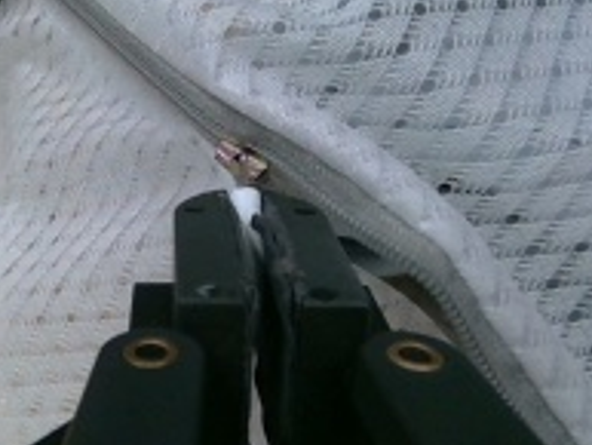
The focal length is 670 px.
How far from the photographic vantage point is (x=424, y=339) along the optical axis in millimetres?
74

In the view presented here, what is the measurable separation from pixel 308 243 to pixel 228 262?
0.036 ft

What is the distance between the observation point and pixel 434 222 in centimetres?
10.5

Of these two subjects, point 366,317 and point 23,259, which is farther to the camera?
point 23,259

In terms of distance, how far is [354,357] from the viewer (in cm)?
7.5

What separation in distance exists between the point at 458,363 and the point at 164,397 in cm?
3.0

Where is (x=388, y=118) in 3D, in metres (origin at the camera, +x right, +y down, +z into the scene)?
(0.019, -0.023, 0.149)

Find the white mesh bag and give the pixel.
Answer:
(507,59)

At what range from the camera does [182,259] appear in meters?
0.08

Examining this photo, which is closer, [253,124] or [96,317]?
[253,124]

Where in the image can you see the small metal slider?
(237, 161)

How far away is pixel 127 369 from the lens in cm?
6.5

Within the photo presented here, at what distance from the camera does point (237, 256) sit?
8.3 cm

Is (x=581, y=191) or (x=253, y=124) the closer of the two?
(x=253, y=124)

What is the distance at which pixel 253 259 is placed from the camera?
3.59 inches

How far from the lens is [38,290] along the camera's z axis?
5.59 inches

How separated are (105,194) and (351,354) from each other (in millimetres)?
88

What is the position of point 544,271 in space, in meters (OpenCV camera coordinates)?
(0.043, 0.009, 0.128)
